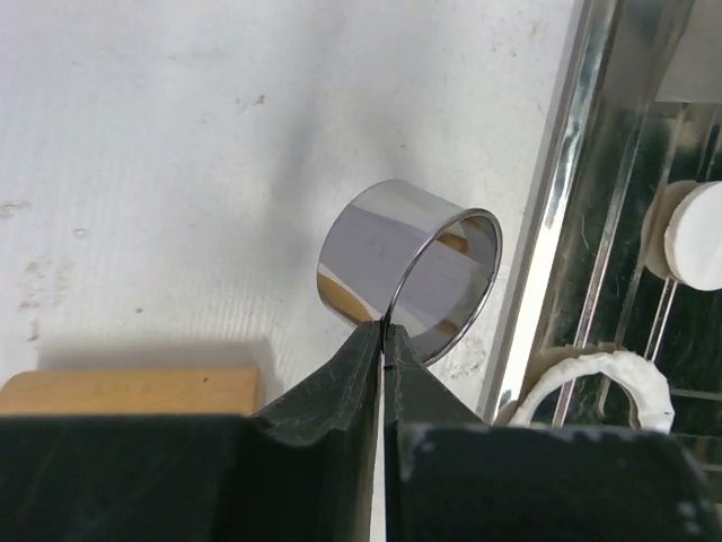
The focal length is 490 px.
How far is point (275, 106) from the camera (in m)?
0.204
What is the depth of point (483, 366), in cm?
24.7
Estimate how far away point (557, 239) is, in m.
0.237
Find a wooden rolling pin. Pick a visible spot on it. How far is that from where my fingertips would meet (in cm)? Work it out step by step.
Where the fingertips would meet: pixel (384, 332), depth ≈ 14.9 cm
Wooden rolling pin: pixel (109, 390), depth ≈ 18.8 cm
Ahead = object depth - fingertip depth = 18.8 - 14.9 = 3.9 cm
Right of the fingertips ≈ -10.8 cm
Down from the fingertips ≈ 2.7 cm
Distance = √(ahead² + right² + down²) = √(3.9² + (-10.8)² + 2.7²) = 11.8 cm
